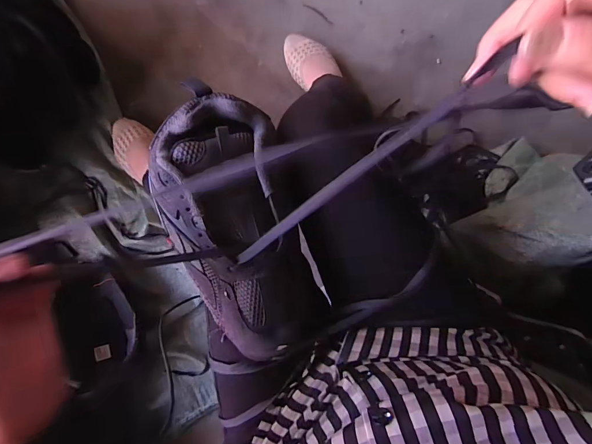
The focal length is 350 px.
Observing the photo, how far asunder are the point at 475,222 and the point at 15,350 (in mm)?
594

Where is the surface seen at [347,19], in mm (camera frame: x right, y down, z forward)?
(111, -440, 762)

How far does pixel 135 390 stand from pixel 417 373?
609 millimetres

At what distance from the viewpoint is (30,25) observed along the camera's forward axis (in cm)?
56.6

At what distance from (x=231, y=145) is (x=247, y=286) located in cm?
12.4

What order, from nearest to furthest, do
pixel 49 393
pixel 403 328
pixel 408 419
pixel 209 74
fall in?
pixel 408 419
pixel 49 393
pixel 403 328
pixel 209 74

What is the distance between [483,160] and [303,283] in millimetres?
564

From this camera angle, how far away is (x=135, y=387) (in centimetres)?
69.0

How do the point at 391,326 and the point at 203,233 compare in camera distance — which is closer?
the point at 203,233

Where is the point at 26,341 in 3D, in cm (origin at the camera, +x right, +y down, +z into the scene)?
(-18.7, 8.3, 24.4)

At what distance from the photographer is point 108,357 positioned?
0.692 meters

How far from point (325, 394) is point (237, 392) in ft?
0.344

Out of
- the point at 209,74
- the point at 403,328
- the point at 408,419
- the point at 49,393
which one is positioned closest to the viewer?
the point at 408,419

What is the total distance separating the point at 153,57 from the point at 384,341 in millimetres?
753

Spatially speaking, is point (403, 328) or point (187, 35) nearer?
point (403, 328)

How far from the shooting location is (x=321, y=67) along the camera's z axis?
27.89 inches

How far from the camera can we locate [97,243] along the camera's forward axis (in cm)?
71.8

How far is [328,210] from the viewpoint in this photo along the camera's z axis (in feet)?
1.138

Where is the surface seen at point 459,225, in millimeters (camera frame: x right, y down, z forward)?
(275, 5, 588)

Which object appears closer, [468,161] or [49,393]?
[49,393]

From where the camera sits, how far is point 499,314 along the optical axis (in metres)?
0.573

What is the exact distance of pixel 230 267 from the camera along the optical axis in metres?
0.303

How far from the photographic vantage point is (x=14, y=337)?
238 mm
